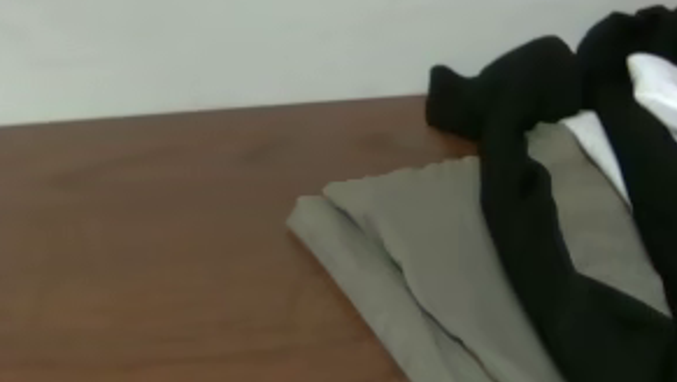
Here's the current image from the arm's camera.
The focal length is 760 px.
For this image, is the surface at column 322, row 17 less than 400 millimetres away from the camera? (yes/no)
no
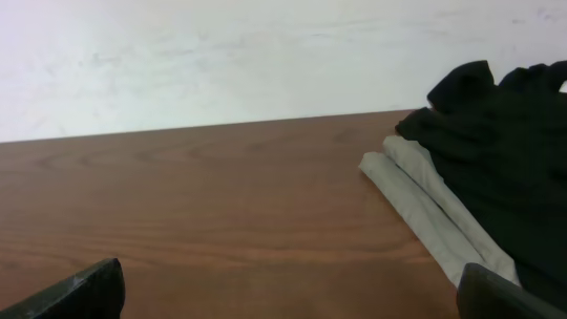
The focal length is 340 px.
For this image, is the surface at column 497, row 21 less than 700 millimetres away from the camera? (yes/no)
yes
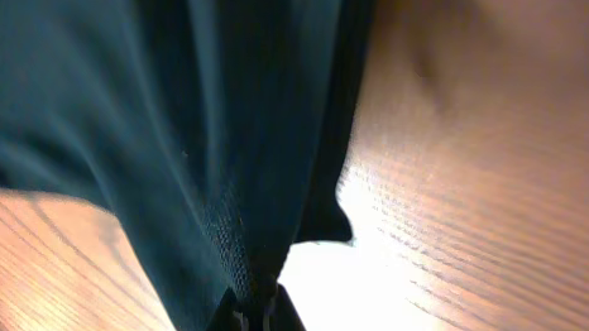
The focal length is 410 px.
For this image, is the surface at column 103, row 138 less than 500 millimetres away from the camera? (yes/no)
yes
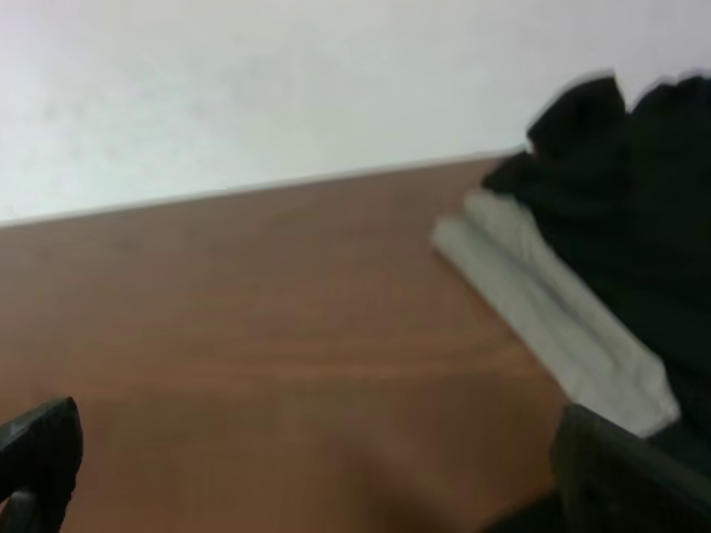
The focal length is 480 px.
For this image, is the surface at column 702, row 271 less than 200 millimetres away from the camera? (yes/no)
no
